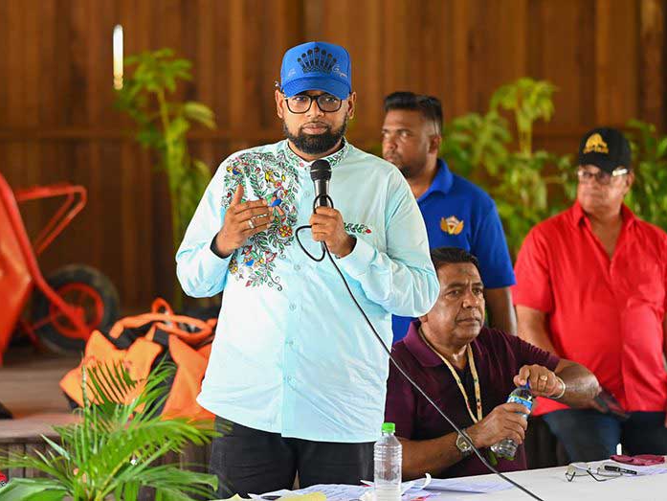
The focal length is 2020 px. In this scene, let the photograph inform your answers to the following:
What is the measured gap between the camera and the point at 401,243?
4.48 meters

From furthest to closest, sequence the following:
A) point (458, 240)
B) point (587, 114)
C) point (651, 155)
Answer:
point (587, 114) > point (651, 155) > point (458, 240)

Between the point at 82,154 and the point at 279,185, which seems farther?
the point at 82,154

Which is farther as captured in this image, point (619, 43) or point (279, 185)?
point (619, 43)

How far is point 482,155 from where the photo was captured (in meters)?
13.0

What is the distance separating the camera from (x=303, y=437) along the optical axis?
4405mm

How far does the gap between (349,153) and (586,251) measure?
2.32m

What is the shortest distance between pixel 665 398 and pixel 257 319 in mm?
2555

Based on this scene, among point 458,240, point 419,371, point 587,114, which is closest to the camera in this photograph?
point 419,371

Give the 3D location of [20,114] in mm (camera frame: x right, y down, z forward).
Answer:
(-2198, -954, 14173)

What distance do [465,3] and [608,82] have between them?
4.32 feet

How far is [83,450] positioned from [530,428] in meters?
4.16

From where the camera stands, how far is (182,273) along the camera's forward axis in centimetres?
447

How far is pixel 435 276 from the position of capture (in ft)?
14.9

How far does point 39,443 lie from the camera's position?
7.05 metres

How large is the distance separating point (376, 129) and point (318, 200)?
35.7ft

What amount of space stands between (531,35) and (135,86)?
3.84 metres

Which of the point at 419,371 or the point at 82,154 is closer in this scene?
the point at 419,371

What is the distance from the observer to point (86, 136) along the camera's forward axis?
46.9ft

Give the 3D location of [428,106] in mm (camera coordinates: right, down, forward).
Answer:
(306, -464, 6518)

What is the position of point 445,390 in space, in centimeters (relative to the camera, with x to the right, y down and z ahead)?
(29, 37, 528)

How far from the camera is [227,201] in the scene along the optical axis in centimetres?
446

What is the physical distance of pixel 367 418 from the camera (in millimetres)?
4475
